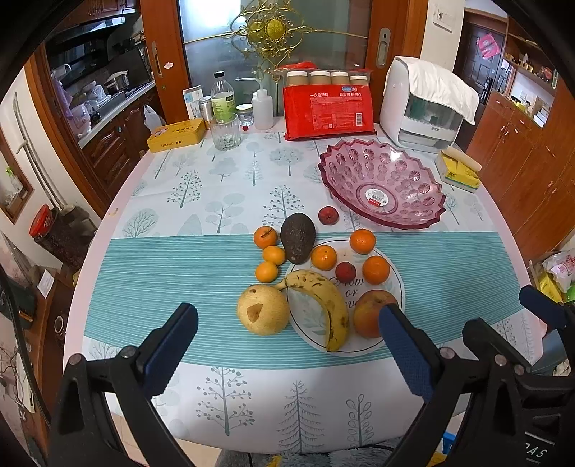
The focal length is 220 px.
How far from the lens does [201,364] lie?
27.0 cm

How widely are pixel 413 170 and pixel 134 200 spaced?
27.34 inches

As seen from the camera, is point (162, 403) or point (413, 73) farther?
point (413, 73)

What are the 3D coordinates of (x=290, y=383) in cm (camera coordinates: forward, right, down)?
(25.9, 0.6, 19.3)

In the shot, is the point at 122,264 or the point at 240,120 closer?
the point at 122,264

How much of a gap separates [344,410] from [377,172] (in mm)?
494

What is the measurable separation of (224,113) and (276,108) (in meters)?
0.21

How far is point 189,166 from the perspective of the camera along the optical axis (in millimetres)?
526

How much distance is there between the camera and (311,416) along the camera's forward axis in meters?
0.23

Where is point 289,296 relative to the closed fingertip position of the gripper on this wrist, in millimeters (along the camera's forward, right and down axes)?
(203, 5, 46)

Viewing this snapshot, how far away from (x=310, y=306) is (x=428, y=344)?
0.859ft

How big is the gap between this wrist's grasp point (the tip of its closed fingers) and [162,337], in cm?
7.5

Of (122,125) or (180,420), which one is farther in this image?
(122,125)

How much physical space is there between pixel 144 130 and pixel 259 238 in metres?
1.81

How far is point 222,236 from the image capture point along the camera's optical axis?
1.301ft

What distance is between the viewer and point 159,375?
0.214 ft

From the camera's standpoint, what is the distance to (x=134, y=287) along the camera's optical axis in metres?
0.33

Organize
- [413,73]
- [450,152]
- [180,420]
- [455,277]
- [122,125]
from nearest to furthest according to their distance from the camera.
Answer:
1. [180,420]
2. [455,277]
3. [413,73]
4. [450,152]
5. [122,125]

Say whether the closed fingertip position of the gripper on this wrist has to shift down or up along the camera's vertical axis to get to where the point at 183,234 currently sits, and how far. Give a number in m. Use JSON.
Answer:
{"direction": "up", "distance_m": 0.052}

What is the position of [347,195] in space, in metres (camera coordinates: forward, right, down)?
(0.432, 0.125, -0.097)

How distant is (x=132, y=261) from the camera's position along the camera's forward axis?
1.192 ft

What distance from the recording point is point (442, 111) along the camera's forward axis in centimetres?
45.7

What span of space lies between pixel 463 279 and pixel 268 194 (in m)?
0.45

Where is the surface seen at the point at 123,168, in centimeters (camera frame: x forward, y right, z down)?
(122.7, -119.5, -54.8)

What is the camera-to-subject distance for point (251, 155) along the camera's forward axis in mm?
541

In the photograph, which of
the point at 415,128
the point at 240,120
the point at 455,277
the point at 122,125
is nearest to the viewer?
the point at 455,277

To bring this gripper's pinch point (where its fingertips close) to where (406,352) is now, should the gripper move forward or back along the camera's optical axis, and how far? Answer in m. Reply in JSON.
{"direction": "back", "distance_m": 0.054}
